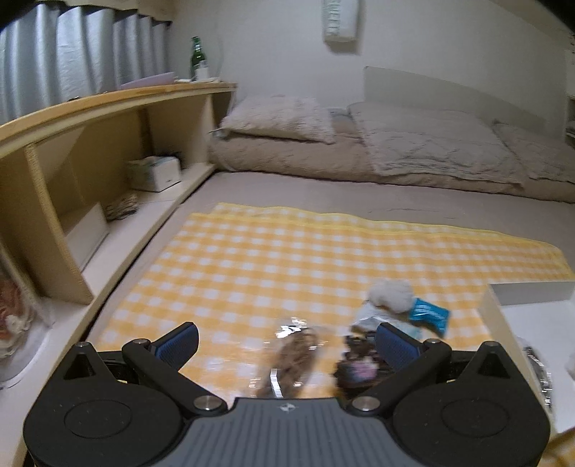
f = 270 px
(1) The pale packet at pixel (370, 318) and the darker crinkled packet at pixel (356, 366): which one is nearer to the camera? Reply in plain English.
Solution: Pretty sure it's the darker crinkled packet.
(2) The grey fluffy ball at pixel (392, 295) from the blue packet at pixel (429, 313), distance? Answer in meters. Reply in plain English.
Solution: ~0.068 metres
(3) how far apart the surface at (159, 233) and the pale packet at pixel (370, 318)
Answer in meters. Reply in plain English.
Solution: Around 0.447 metres, point to point.
(4) How far away does the grey fluffy ball at pixel (392, 295) sit from the point where this was shot? Answer in meters. Reply in plain English.
Solution: Close to 0.365 metres.
